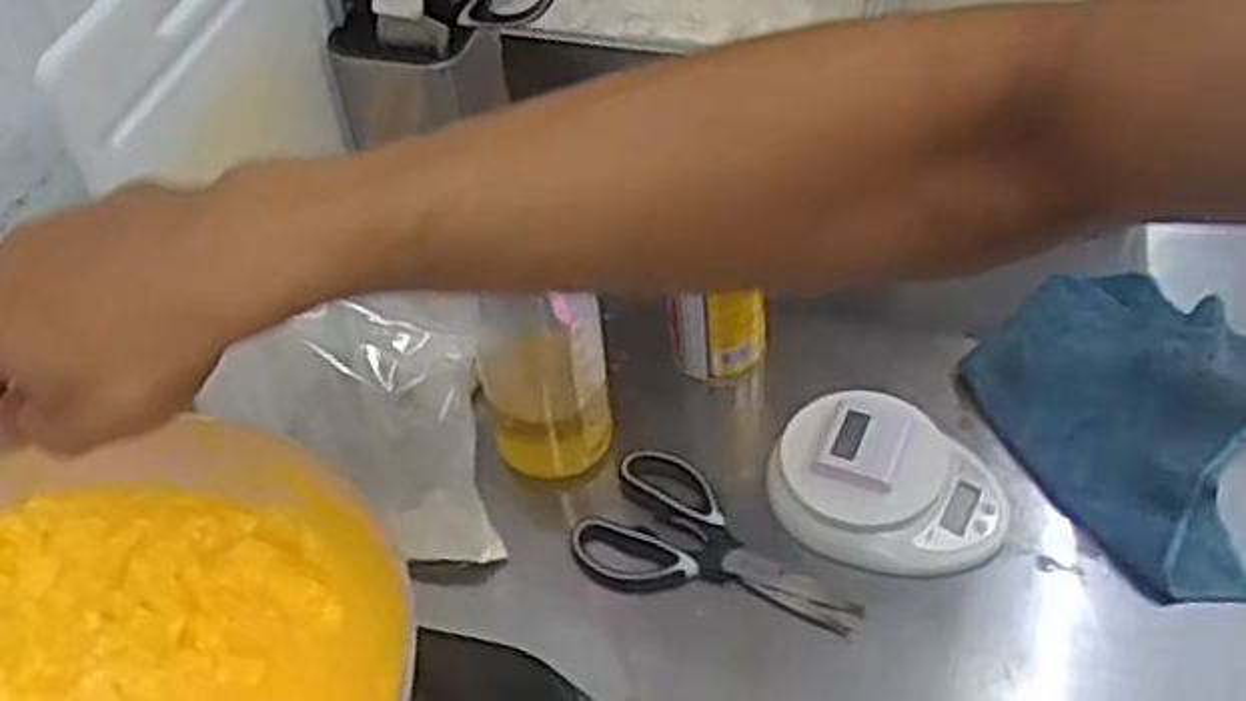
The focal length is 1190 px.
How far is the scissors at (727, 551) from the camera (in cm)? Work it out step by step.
Edges: (616, 467), (851, 632)
Physical size across the line of sight: about 18.5 cm
Size in pixels = sqrt((851 - 616)^2 + (632 - 467)^2) = 287 px
Depth = focal length * physical size / size in pixels = 1190 * 18.5 / 287 = 76.7 cm
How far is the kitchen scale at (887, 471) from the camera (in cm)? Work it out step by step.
Edges: (766, 491), (1005, 491)
Physical size across the line of sight: about 15.5 cm
Size in pixels = 1005 - 766 = 239 px
Depth = focal length * physical size / size in pixels = 1190 * 15.5 / 239 = 77.2 cm
